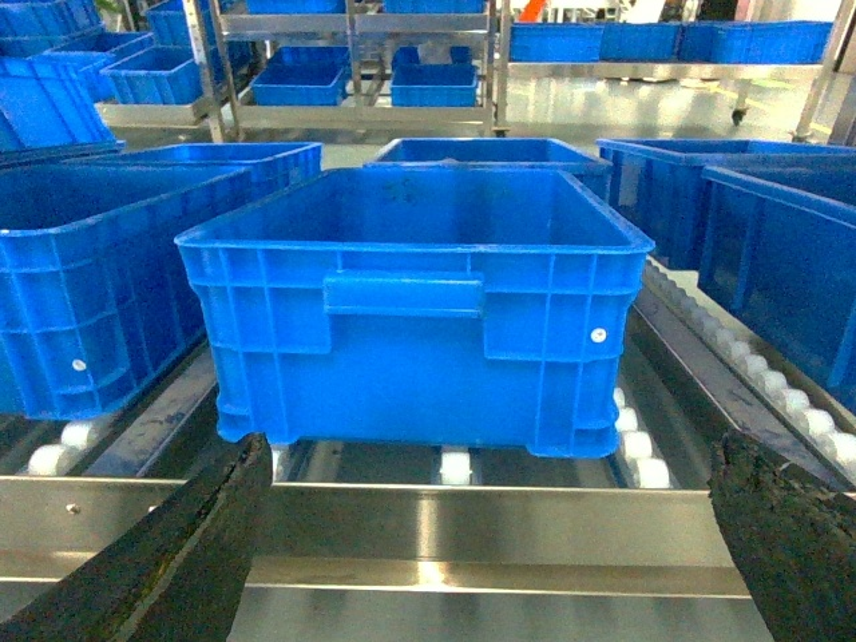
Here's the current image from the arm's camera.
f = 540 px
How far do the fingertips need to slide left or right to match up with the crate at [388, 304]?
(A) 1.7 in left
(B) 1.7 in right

A

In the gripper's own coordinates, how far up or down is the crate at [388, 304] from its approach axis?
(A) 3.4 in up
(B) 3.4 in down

B

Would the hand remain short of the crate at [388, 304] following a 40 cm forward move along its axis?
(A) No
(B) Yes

A

